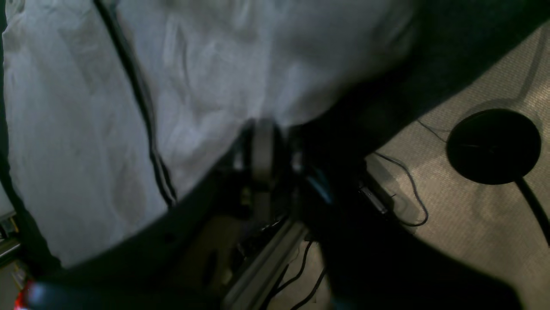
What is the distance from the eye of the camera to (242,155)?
8.9 centimetres

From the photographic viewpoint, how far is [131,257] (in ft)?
0.169

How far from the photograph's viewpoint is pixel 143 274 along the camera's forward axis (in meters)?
0.047

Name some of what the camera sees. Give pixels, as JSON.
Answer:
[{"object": "T-shirt", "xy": [86, 128]}]

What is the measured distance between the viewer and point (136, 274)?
4.7 cm

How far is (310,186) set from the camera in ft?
0.260

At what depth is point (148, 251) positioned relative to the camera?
5.3cm

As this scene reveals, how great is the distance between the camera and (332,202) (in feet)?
0.226
